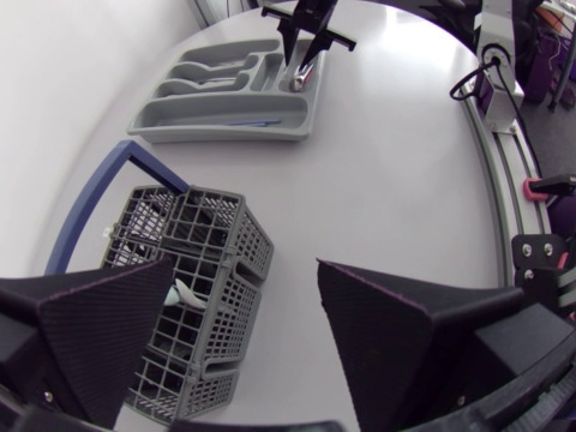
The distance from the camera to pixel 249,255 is 26.6 cm.
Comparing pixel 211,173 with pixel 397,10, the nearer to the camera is pixel 211,173.
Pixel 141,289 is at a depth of 7.5 cm.
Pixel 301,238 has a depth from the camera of 33.9 cm.
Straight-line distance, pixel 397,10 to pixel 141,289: 83.6 cm.
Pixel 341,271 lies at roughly 8.6 cm from the camera.
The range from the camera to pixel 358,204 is 34.2 cm.
